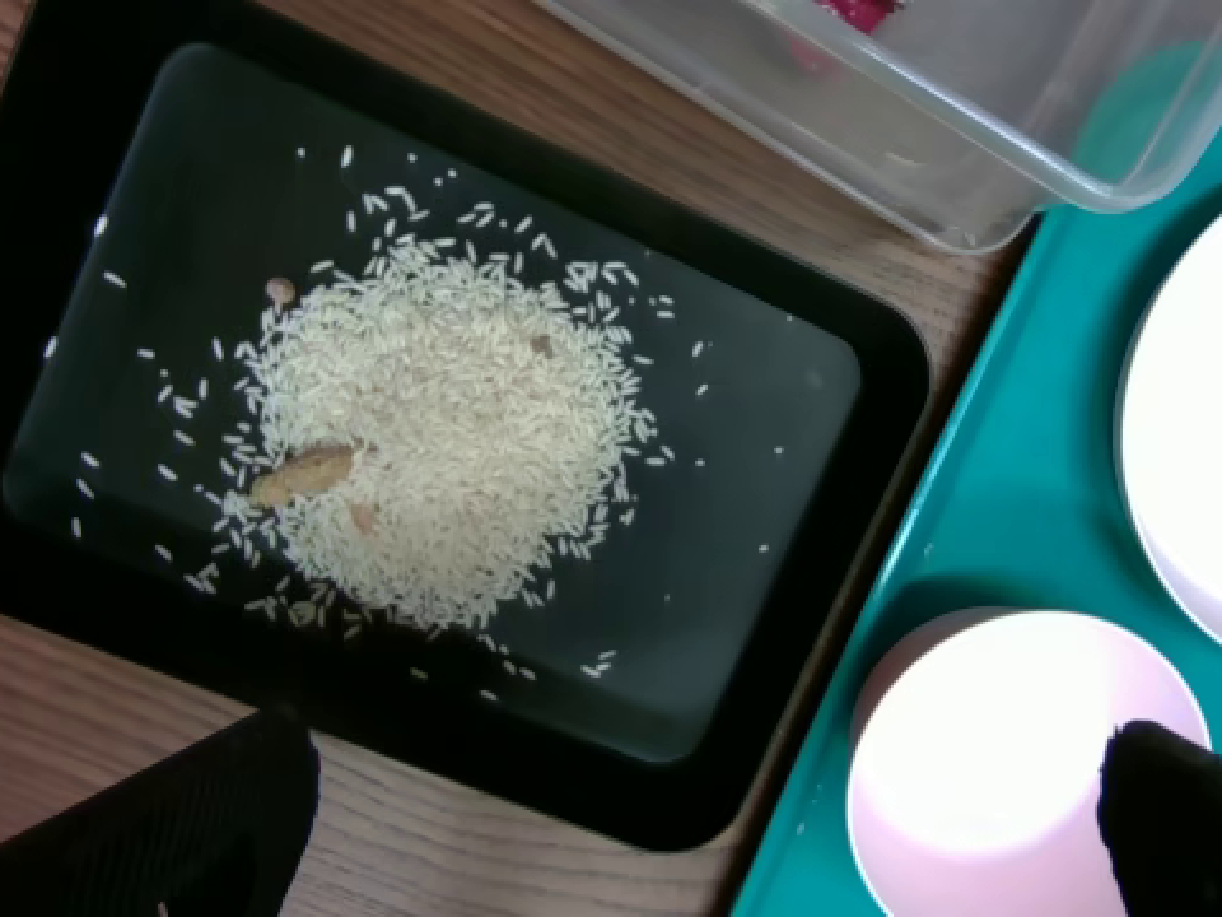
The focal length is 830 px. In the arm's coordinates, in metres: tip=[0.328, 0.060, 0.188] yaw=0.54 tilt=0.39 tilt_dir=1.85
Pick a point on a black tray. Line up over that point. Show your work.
Black tray: pixel (627, 750)
Going straight down, the gripper lands at: (649, 512)
Offset right in the image ~ -0.007 m
Offset up in the image ~ -0.086 m
Image right, in the arm's axes = (cos(yaw), sin(yaw)) = (cos(0.54), sin(0.54)) = (0.858, 0.514)
Image up, in the arm's axes = (-sin(yaw), cos(yaw)) = (-0.514, 0.858)
Move = offset right * image right + offset up * image up = -0.007 * (0.858, 0.514) + (-0.086) * (-0.514, 0.858) = (0.038, -0.077) m
New position = tip + move = (0.328, 0.060) + (0.038, -0.077) = (0.366, -0.017) m
Length of the move = sqrt(0.038**2 + (-0.077)**2) = 0.086 m
Lined up before the move (within 0.02 m)? 0.086 >= 0.02, so no
